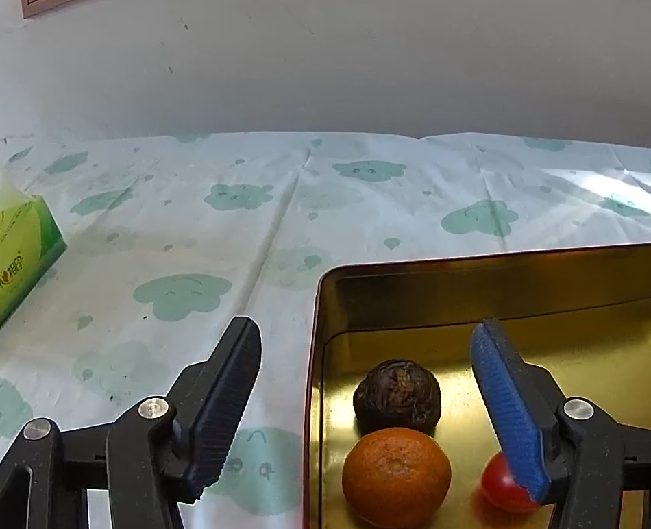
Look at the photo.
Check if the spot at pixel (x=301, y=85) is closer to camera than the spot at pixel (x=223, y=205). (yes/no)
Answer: no
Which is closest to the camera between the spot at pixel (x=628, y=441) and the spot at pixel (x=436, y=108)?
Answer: the spot at pixel (x=628, y=441)
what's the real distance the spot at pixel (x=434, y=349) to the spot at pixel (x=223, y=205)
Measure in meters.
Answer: 0.221 metres
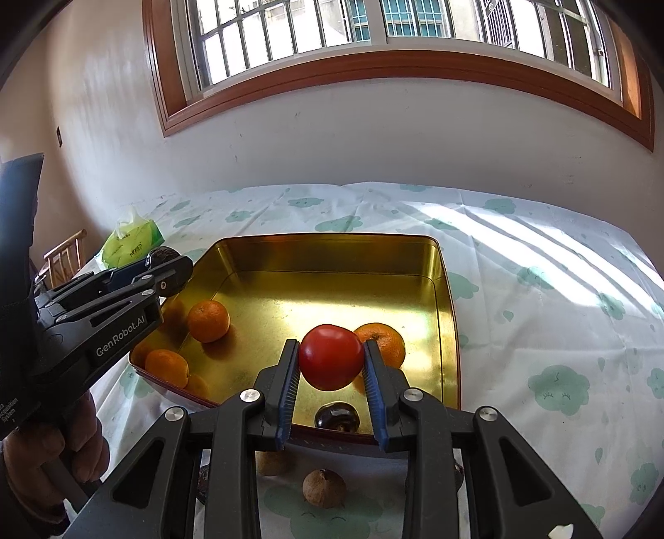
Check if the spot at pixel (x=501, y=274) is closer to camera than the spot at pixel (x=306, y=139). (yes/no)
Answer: yes
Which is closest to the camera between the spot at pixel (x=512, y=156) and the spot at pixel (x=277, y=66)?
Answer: the spot at pixel (x=512, y=156)
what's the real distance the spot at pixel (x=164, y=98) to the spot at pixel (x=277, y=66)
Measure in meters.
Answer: 0.433 metres
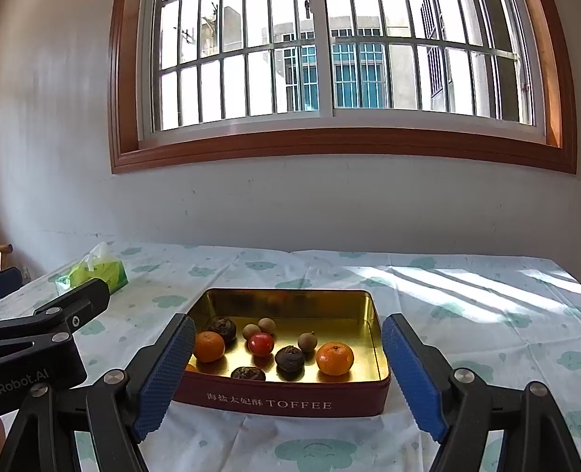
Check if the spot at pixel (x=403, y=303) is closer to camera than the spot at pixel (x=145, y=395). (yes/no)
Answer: no
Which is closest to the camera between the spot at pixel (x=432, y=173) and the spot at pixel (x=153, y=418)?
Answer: the spot at pixel (x=153, y=418)
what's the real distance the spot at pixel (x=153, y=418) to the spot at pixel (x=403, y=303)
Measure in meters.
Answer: 0.430 metres
